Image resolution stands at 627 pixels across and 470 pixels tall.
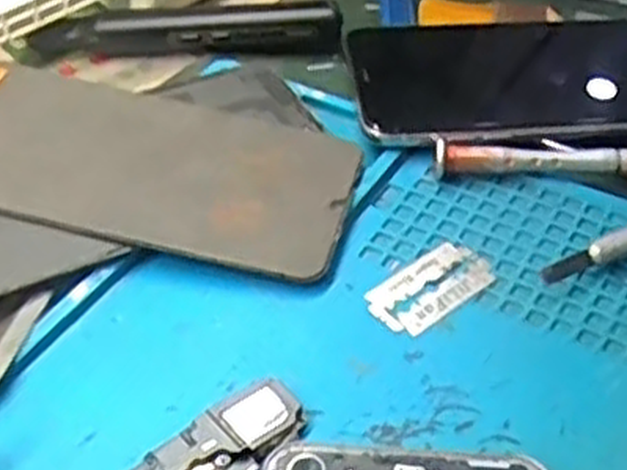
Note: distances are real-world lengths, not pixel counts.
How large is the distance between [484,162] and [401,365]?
0.091 metres

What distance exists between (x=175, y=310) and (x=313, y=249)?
45 millimetres

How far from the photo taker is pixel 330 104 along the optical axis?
1.181ft

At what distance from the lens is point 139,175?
0.314 meters

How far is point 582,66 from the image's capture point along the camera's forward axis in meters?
0.414

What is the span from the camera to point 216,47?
0.387 m

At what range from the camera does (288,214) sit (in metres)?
0.305

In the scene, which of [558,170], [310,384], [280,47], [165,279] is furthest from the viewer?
[280,47]

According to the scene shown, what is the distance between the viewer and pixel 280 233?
0.299m

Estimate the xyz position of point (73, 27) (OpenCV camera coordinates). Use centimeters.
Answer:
(-9.4, -8.1, 38.8)

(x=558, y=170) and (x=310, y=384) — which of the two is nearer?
(x=310, y=384)

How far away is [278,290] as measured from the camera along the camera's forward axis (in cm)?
29.0

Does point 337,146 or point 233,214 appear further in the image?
point 337,146

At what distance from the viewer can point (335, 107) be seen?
358mm

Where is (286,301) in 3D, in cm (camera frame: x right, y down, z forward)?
(-0.8, 1.9, 28.8)

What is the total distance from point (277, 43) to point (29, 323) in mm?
163

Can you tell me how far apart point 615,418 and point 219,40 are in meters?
0.215

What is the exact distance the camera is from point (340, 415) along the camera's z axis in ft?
0.845

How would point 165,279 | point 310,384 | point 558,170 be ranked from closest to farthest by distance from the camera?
point 310,384 < point 165,279 < point 558,170

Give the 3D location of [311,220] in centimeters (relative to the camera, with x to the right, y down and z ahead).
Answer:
(0.0, -0.4, 30.5)

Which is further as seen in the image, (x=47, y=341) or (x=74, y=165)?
(x=74, y=165)

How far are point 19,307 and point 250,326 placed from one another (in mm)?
65
